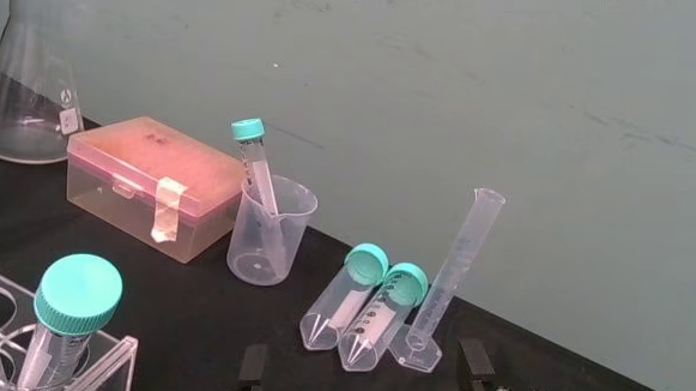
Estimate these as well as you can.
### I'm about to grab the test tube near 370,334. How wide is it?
About 2.8 centimetres.

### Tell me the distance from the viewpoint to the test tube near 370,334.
About 31.3 centimetres.

